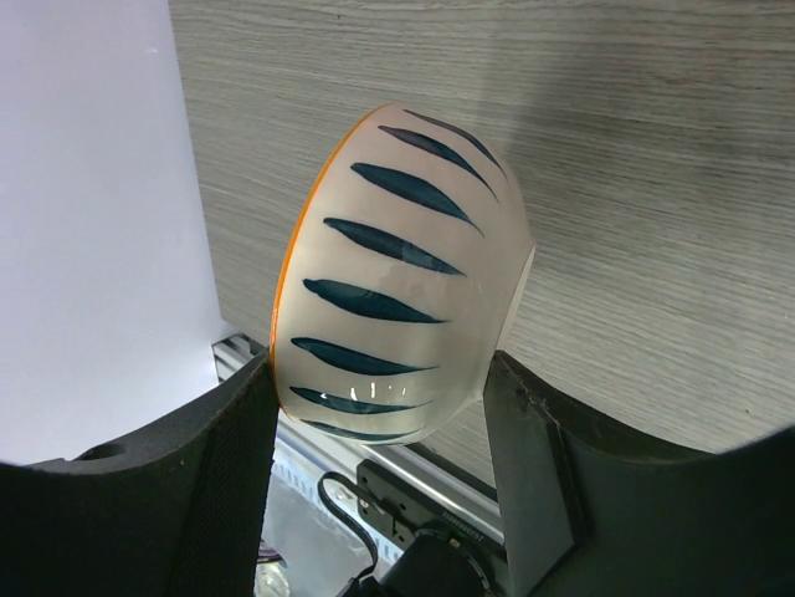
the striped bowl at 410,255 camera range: 12 cm.
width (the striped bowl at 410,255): 6 cm.
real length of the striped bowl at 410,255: 9 cm.
